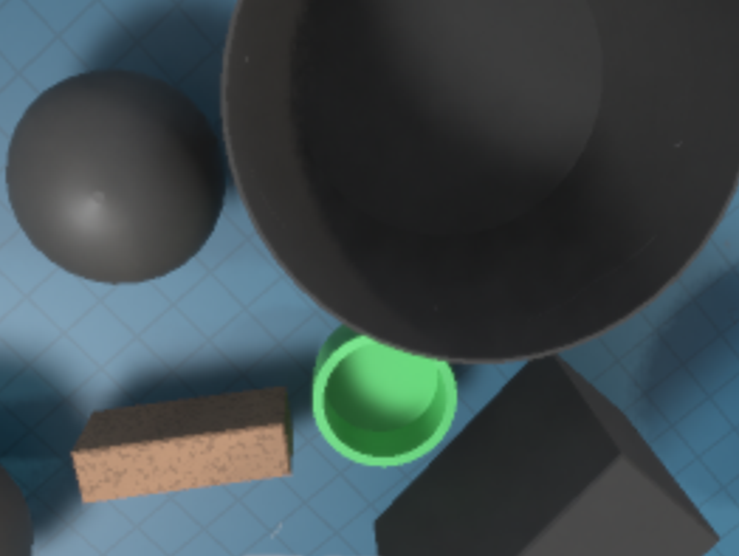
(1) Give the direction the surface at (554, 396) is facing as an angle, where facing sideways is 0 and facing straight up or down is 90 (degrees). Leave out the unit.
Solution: 0
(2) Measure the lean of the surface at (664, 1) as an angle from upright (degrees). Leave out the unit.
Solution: 10
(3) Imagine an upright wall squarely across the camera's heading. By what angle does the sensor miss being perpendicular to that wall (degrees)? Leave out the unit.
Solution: 15
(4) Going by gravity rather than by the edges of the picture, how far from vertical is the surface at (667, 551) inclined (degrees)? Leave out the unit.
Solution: 90
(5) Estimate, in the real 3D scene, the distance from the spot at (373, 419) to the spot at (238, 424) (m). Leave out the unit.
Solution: 0.049
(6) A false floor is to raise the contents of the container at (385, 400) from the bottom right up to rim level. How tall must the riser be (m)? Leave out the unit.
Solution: 0.019
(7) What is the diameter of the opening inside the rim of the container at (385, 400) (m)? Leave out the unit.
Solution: 0.037
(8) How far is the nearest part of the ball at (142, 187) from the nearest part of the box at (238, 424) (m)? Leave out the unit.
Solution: 0.047
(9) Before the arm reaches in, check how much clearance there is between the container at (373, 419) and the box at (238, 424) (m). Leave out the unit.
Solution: 0.009
